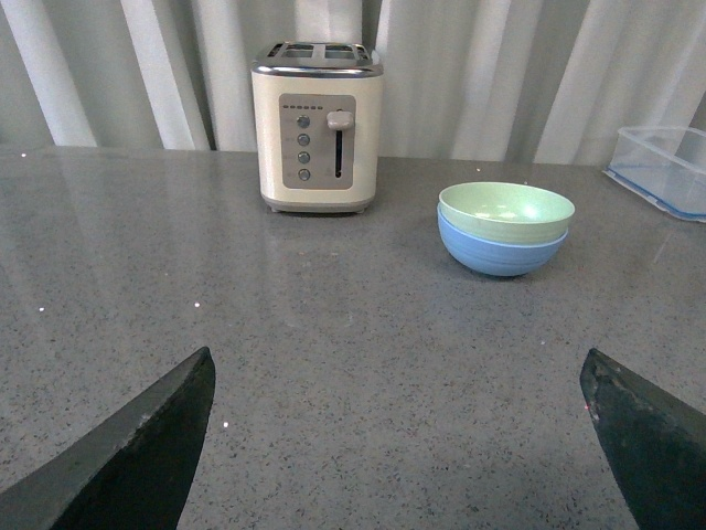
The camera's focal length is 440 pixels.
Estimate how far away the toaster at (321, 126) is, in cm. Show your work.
Physical size ≈ 14.3 cm
Edges: (256, 126), (378, 126)
Size in pixels = 378 - 256 = 122 px
Depth = focal length × physical size / size in pixels = 440 × 14.3 / 122 = 51.6 cm
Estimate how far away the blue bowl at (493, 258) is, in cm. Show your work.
Physical size ≈ 10.9 cm
Edges: (441, 237), (550, 257)
Size in pixels = √((550 - 441)² + (257 - 237)²) = 111 px
Depth = focal length × physical size / size in pixels = 440 × 10.9 / 111 = 43.2 cm
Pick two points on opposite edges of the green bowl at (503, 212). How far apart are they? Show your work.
Physical size ≈ 12.2 cm
Edges: (439, 204), (569, 221)
Size in pixels = √((569 - 439)² + (221 - 204)²) = 131 px
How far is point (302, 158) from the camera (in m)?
0.518
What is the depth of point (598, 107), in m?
0.757
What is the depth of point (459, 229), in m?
0.438
